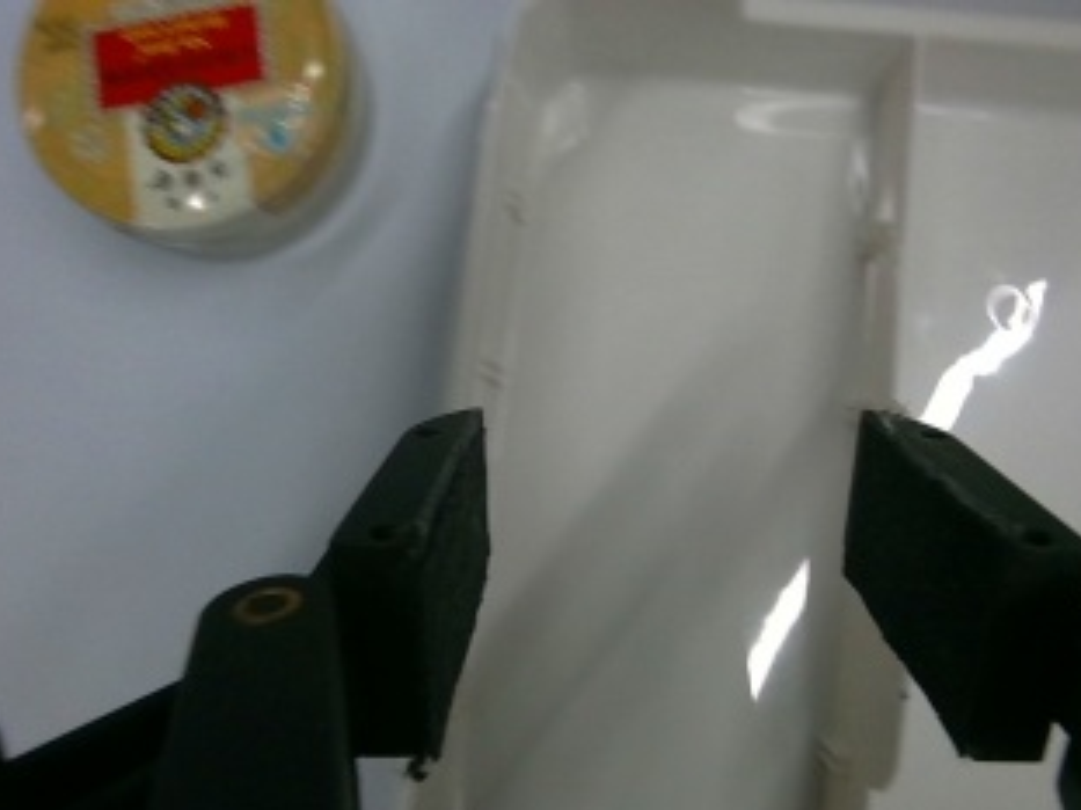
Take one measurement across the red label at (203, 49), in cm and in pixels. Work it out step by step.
Real size ≈ 3.4 cm
Opposite edges: (100, 70), (260, 38)
Size in pixels = √((260 − 100)² + (70 − 38)²) = 163 px
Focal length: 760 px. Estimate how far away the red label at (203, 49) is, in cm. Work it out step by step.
Depth = focal length × real size / size in pixels = 760 × 3.4 / 163 = 15.9 cm
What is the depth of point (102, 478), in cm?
17.7
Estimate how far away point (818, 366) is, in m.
0.17
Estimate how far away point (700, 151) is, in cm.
17.7
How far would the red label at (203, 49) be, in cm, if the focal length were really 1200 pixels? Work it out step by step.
Depth = focal length × real size / size in pixels = 1200 × 3.4 / 163 = 25.0 cm
